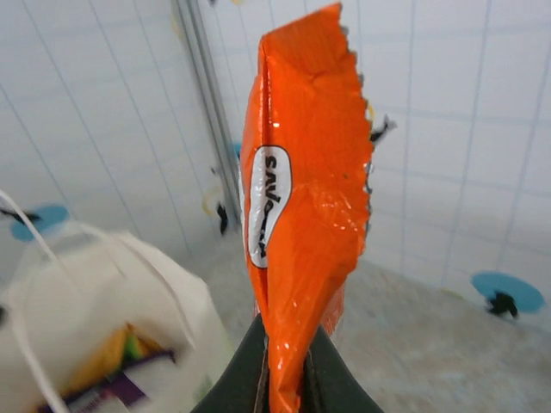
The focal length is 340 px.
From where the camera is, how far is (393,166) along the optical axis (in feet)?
1.66

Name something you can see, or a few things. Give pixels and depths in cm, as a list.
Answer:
- glossy orange-white flat snack packet [301,198]: 7.2 cm

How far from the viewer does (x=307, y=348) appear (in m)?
0.07

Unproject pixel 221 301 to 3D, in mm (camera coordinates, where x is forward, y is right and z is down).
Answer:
(591, -100, 166)

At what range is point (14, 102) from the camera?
48.4cm

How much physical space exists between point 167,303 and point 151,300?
0.02 m

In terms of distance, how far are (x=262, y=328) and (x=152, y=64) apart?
0.65 metres

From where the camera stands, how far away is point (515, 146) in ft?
1.26

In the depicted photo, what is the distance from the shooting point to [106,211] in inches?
24.41

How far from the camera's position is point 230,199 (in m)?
0.81

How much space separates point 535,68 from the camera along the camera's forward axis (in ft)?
1.11

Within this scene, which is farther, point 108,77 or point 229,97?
point 229,97

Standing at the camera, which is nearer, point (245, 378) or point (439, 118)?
point (245, 378)

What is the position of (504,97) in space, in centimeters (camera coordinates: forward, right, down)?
(36.7, 24.9, -12.1)

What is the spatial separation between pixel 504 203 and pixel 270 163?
44.9 cm

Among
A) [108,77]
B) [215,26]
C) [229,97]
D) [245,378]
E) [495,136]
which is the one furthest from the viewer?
[229,97]

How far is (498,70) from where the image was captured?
0.36 meters

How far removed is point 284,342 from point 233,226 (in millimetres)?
794
